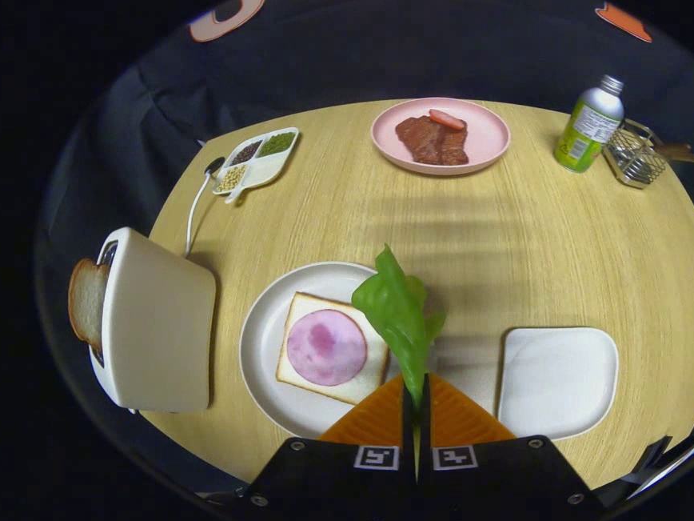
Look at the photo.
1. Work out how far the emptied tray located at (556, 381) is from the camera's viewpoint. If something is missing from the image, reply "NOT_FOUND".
about 170 millimeters
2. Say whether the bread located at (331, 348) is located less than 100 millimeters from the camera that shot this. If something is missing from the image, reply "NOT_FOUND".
no
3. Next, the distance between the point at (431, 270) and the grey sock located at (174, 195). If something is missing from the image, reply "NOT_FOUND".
NOT_FOUND
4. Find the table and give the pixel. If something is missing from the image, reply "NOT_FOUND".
(540, 236)
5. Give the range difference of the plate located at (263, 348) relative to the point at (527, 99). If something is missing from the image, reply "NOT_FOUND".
about -105 millimeters
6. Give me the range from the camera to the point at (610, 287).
about 186 millimeters
